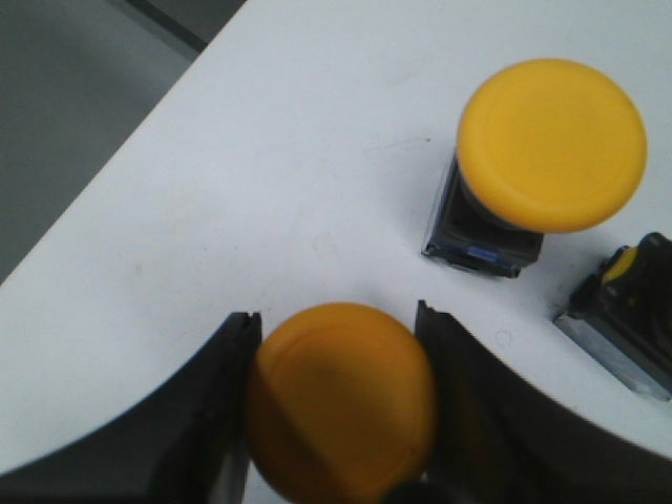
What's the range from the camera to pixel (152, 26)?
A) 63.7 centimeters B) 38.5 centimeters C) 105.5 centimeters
C)
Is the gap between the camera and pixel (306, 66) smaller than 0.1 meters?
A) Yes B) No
B)
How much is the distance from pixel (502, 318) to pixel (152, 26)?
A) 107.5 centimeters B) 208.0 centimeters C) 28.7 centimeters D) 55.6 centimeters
A)
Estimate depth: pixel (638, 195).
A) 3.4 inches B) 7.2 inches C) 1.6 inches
B)
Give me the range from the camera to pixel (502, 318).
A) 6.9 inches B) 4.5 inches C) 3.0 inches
A)
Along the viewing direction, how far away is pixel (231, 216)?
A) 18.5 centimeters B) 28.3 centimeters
A)
